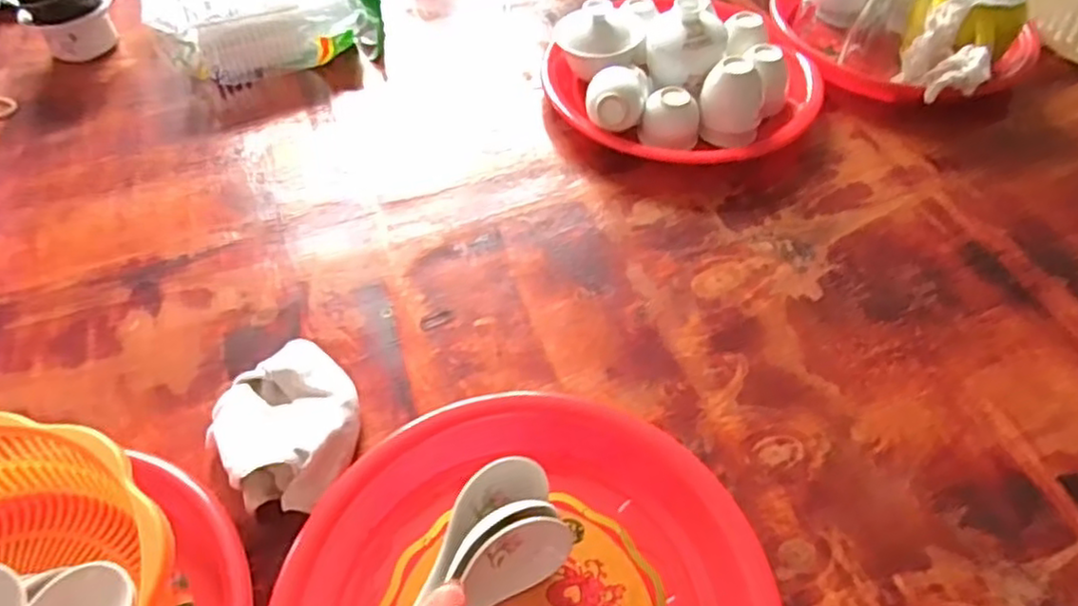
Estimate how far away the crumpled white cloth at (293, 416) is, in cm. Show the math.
Opposite edges: (299, 338), (299, 513)
True span ≈ 10.8 cm
Span in the image = 513 − 338 = 175 px
Focal length ≈ 700 px
Distance from the camera = focal length × true span / span in the image = 700 × 10.8 / 175 = 43.2 cm
